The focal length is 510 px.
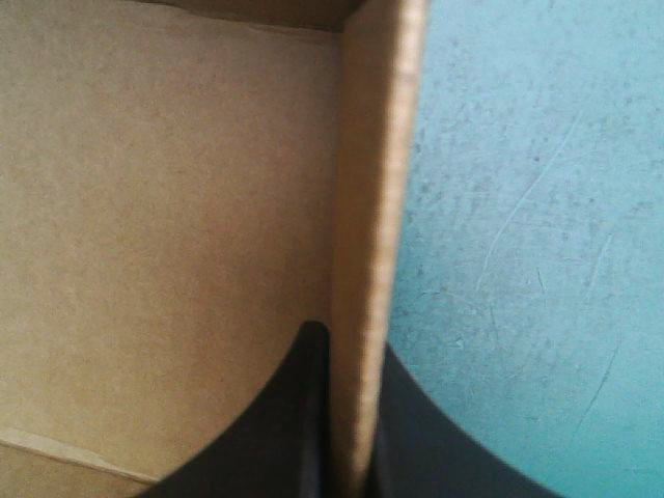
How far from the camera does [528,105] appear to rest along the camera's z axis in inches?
9.33

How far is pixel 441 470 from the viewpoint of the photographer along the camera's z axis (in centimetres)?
6.5

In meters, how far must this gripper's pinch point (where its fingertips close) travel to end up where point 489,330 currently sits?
0.14

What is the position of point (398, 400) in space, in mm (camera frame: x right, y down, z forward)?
(11, 29, 85)

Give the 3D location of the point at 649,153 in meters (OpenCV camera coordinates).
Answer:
(0.145, -0.033, 0.235)

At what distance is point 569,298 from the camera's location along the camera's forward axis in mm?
239

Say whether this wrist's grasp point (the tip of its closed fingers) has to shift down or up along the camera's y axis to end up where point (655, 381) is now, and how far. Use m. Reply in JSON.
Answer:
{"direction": "down", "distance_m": 0.040}

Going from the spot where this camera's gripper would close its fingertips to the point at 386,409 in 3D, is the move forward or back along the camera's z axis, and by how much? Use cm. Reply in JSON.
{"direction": "back", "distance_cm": 4.1}

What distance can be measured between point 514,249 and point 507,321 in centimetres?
3.4

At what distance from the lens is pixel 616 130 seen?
235mm

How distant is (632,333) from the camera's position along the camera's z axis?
23.8 centimetres

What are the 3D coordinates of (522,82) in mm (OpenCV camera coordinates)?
(88, -65, 237)

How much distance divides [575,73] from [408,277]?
0.12 m

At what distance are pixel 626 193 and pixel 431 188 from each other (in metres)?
0.09

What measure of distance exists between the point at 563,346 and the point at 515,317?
0.084ft

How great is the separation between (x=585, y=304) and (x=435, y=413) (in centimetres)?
18.7

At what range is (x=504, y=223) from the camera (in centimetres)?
23.9

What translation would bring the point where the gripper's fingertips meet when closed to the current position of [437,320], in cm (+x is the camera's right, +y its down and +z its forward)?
(4.9, 1.3, 12.0)

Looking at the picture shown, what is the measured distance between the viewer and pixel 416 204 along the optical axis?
24.1cm

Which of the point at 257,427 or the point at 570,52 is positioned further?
the point at 570,52

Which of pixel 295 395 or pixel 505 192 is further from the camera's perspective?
pixel 505 192

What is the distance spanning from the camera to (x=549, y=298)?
23.9 cm

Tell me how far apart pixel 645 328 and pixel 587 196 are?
0.07m

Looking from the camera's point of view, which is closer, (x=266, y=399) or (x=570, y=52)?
(x=266, y=399)

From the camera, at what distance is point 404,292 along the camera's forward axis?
242 mm
